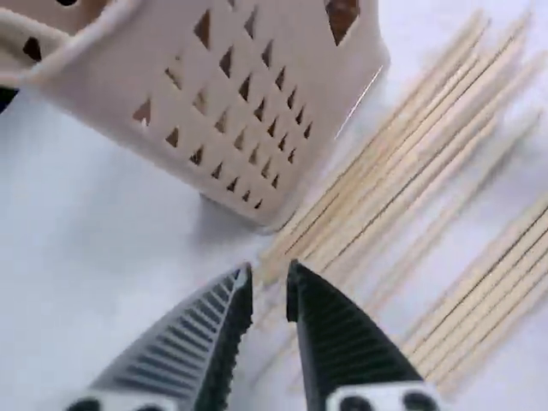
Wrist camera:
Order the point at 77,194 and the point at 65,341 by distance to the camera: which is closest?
point at 65,341

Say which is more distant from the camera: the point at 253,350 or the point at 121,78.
point at 253,350

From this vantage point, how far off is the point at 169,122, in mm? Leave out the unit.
126

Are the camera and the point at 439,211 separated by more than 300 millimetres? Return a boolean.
false

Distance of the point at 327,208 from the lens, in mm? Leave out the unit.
221

